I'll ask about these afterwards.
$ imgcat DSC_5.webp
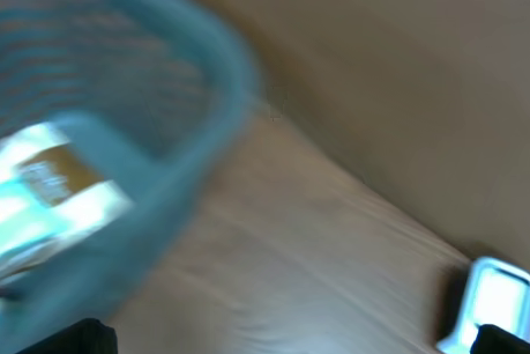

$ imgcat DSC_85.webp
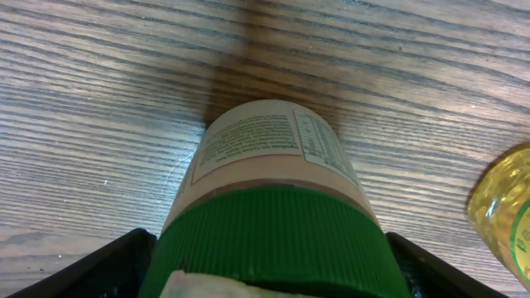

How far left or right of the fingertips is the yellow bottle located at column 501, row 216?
Probably 11.1 cm right.

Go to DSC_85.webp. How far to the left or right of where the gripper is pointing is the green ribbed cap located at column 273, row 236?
Should be 0.3 cm right.

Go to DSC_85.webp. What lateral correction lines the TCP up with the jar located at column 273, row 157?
0.3 cm right to line up with the jar located at column 273, row 157.

